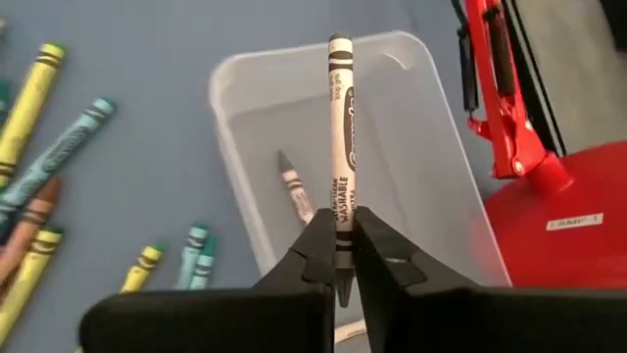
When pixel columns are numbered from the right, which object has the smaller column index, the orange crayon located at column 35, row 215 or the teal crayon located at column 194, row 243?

The teal crayon

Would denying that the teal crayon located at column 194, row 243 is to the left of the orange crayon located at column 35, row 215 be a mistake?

No

